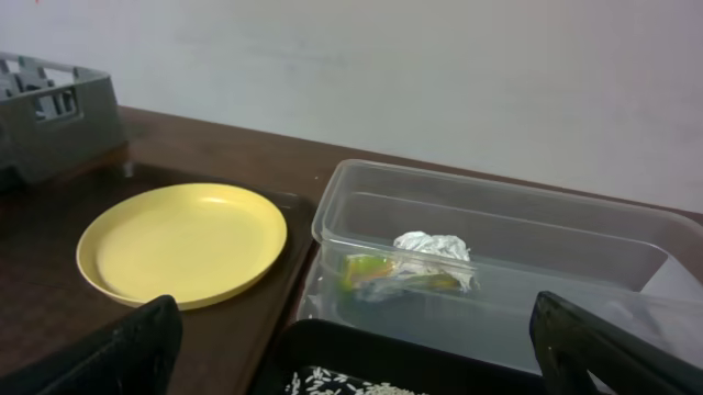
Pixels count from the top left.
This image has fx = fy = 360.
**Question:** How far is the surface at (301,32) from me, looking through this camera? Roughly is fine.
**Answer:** 554 millimeters

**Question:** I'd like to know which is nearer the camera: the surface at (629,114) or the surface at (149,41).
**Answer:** the surface at (629,114)

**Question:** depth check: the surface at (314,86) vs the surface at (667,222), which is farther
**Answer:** the surface at (314,86)

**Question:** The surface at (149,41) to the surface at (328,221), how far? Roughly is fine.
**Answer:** 550 millimeters

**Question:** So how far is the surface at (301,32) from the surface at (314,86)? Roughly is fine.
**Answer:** 84 millimeters

